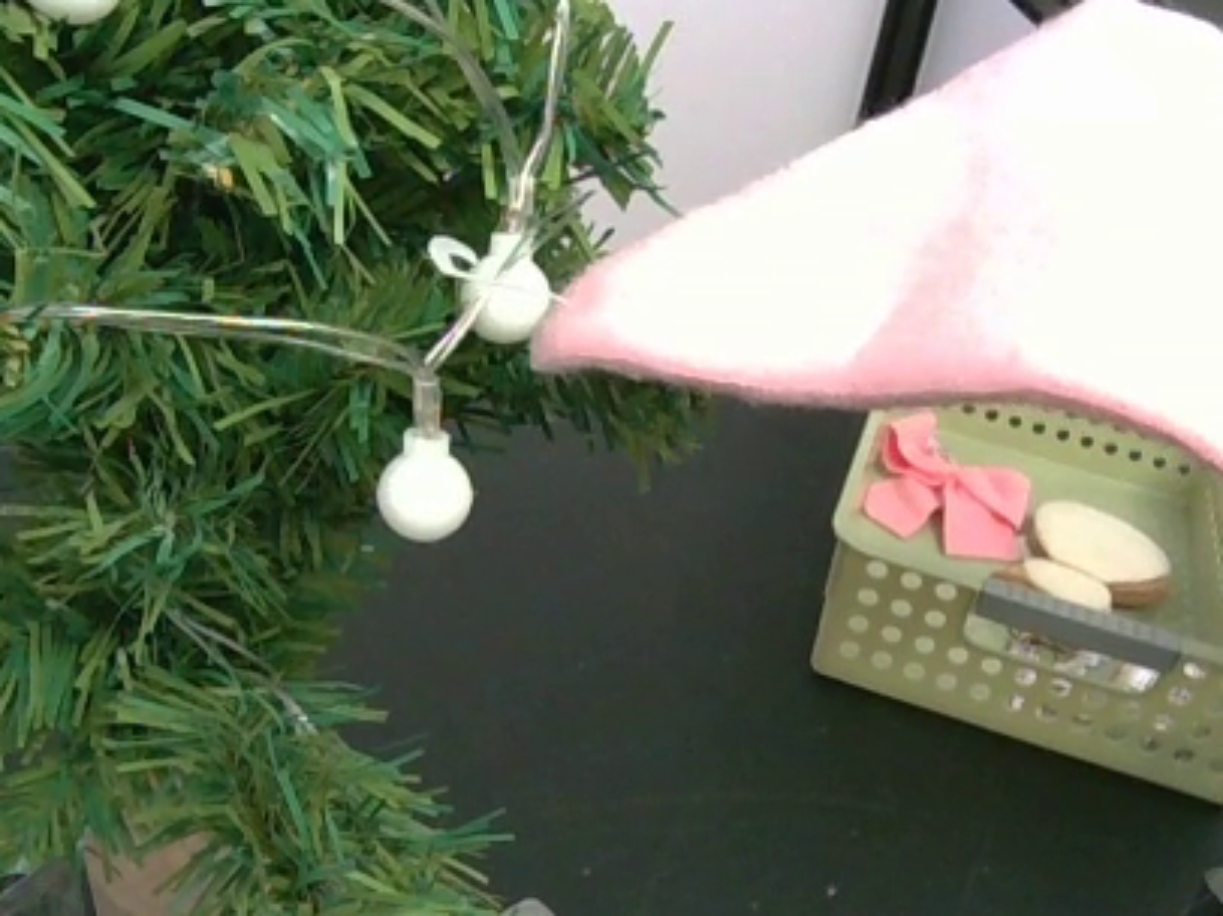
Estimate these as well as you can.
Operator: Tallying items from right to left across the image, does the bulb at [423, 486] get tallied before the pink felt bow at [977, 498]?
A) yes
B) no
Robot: B) no
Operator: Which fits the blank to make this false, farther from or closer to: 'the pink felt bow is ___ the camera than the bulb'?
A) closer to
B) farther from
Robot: A) closer to
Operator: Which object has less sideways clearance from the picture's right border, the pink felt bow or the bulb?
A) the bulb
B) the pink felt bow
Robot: B) the pink felt bow
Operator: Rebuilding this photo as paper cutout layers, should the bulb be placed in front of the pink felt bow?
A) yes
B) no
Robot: A) yes
